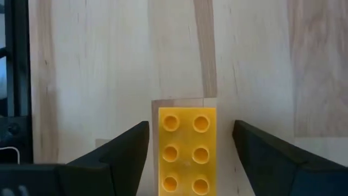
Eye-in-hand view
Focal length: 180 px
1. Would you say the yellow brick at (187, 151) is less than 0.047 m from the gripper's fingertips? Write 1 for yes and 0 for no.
1
